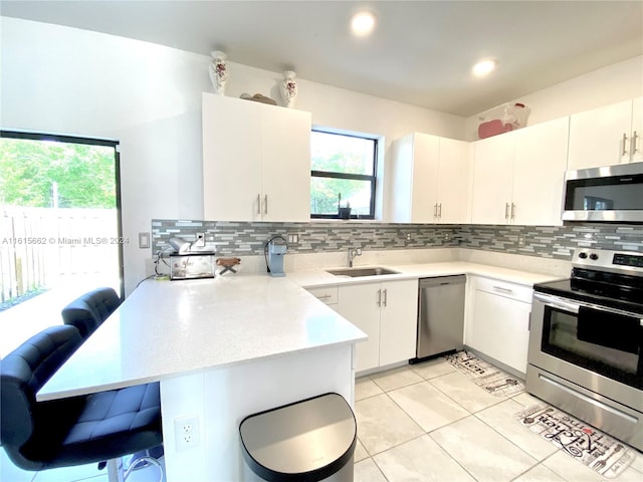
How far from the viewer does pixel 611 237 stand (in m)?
2.22

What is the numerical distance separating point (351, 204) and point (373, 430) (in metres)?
2.00

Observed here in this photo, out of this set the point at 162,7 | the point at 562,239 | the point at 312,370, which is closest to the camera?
the point at 312,370

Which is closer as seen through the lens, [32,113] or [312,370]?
[312,370]

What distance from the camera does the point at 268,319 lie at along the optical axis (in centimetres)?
135

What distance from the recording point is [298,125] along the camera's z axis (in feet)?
7.20

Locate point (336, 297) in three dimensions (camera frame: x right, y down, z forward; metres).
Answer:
(0.12, 0.47, 2.22)

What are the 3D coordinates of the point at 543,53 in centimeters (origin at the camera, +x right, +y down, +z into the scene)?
(170, -143, 205)

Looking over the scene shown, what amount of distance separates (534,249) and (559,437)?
1.67m

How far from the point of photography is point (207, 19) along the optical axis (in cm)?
176

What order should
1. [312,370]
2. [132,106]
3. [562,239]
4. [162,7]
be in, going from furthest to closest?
[562,239] → [132,106] → [162,7] → [312,370]

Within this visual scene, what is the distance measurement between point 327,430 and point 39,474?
1698 mm

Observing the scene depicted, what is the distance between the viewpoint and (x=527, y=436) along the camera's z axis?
1.76 metres

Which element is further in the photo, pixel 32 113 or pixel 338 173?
pixel 338 173

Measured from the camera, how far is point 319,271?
8.55 feet

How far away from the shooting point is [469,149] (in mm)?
3000

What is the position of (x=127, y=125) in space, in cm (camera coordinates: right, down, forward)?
(-146, -87, 201)

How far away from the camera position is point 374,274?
114 inches

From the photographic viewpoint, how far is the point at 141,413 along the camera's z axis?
1.17 meters

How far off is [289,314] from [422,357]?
185 cm

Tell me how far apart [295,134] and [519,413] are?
8.93 feet

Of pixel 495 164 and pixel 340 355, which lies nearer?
pixel 340 355

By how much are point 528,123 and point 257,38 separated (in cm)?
274
